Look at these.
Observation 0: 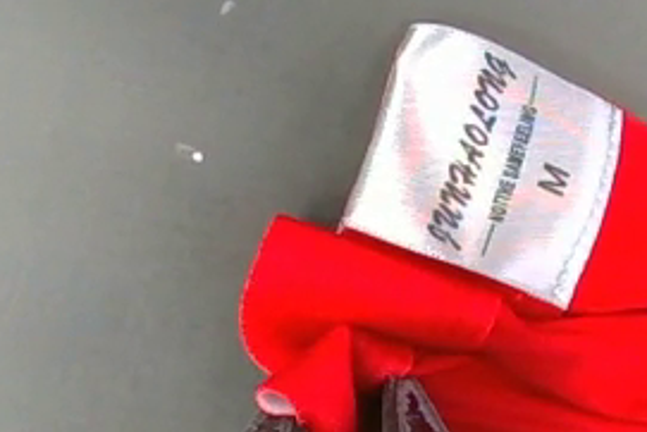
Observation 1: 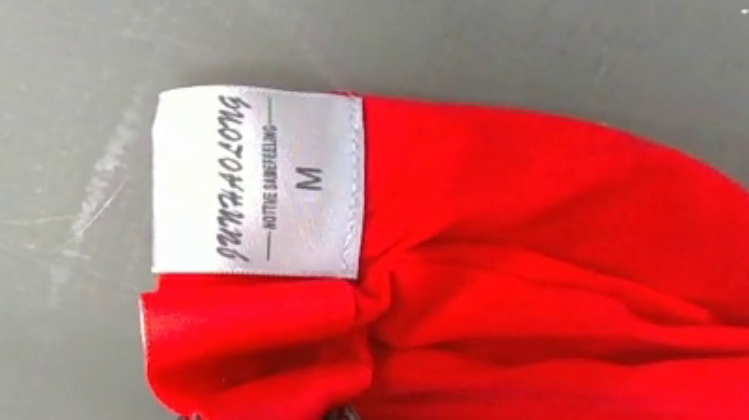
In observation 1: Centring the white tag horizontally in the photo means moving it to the right.
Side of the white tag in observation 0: right.
